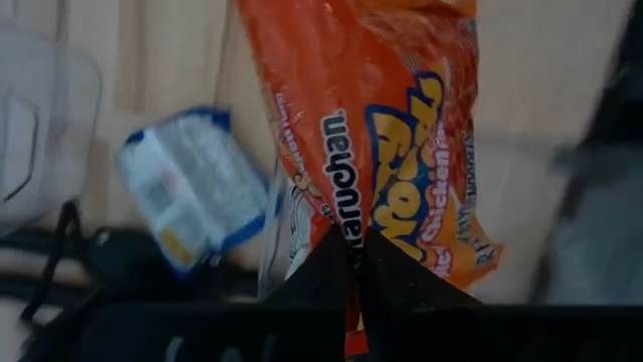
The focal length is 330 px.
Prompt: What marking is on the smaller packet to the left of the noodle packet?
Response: It has a blurry patch that looks like a barcode on its pale label.

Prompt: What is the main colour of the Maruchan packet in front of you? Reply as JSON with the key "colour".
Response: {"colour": "orange"}

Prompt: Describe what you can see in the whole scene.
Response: A bright Maruchan noodle packet is right in front of my dark gripper, above a pale, wood-like surface. A smaller packet lies to its left, with a clear plastic-looking item at the far left edge and dark objects around the edges. The picture is dim and blurry in places.

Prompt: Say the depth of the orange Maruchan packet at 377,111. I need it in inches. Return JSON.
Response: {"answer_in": 4.0}

